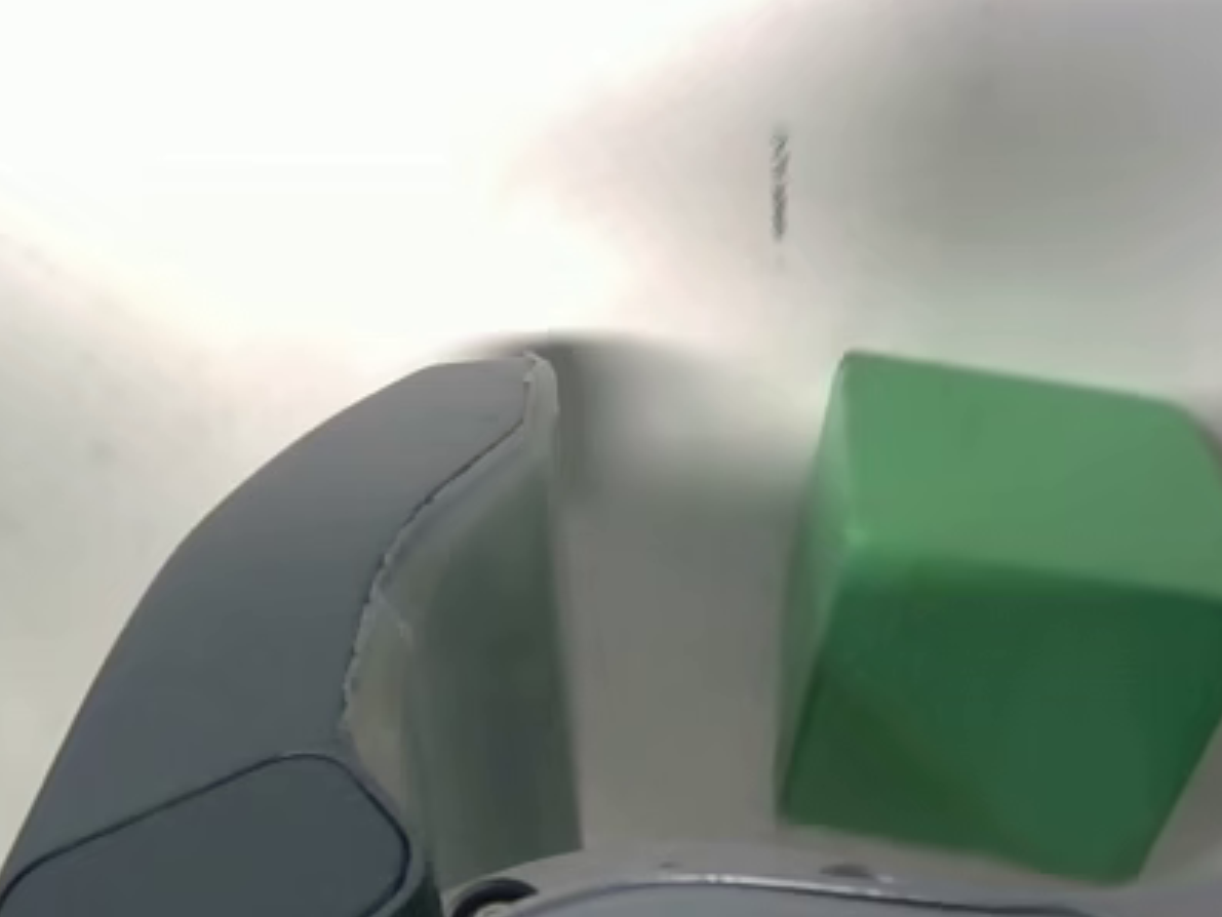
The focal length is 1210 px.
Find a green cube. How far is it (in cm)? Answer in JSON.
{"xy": [1029, 601], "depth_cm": 11.2}
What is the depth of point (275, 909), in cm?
6.6
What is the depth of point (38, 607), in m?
0.20
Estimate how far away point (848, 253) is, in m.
0.14
